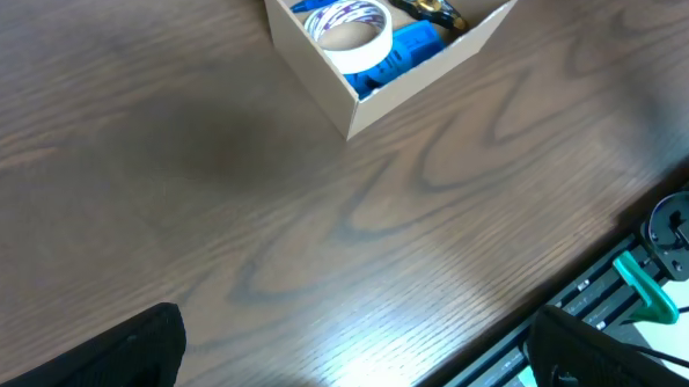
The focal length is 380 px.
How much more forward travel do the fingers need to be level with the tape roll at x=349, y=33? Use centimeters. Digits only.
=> 38.0
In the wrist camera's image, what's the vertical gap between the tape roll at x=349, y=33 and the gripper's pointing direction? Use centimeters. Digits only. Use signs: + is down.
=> -4.7
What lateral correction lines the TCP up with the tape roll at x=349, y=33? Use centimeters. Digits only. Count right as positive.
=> -0.7
